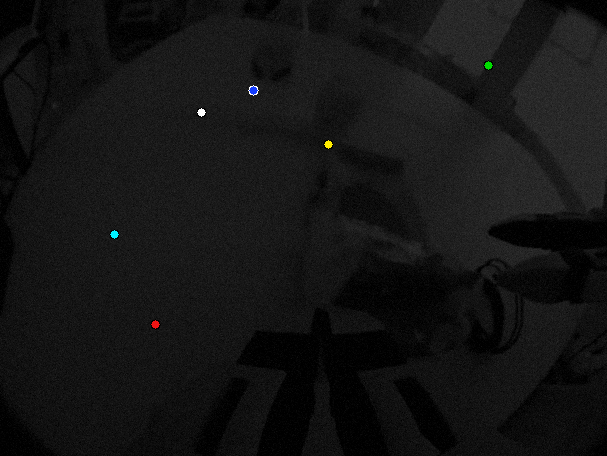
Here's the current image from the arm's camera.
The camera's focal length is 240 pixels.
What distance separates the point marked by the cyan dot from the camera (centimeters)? 14.9 cm
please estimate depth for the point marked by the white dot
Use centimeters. 25.6 cm
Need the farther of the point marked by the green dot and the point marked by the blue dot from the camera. the point marked by the green dot
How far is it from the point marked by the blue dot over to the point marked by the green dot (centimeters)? 333.8 cm
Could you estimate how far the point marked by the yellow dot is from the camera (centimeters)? 28.4 cm
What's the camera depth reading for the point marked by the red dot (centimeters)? 13.1 cm
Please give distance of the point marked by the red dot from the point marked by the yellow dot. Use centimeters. 26.5 cm
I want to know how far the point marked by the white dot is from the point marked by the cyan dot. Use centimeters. 18.7 cm
